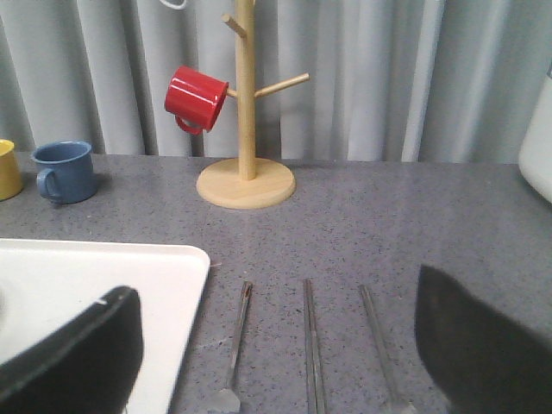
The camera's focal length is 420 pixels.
(1) Which is closer to the camera if you compare pixel x=265, y=202 and pixel x=448, y=294?
Solution: pixel x=448, y=294
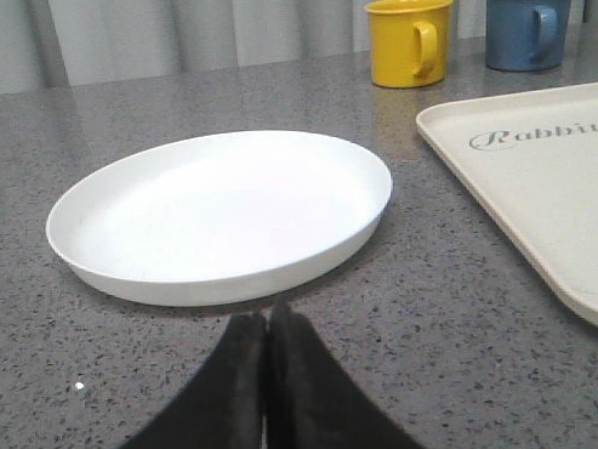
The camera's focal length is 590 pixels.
(2) Which is closer to the camera if you compare pixel x=68, y=92 and the white plate seen at x=222, y=211?
Solution: white plate seen at x=222, y=211
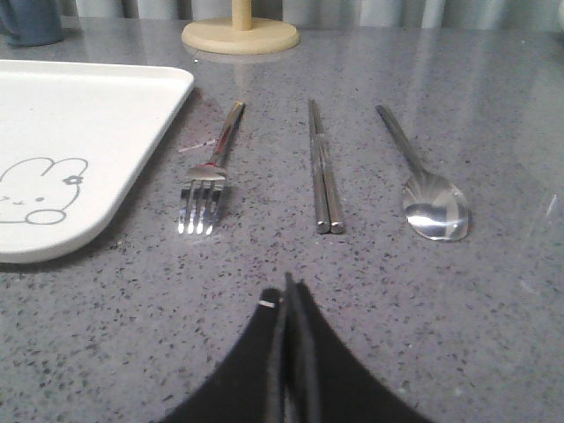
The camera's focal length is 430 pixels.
(3) Which is closer to the camera if you compare pixel x=137, y=290 and the spoon seen at x=423, y=181?
Solution: pixel x=137, y=290
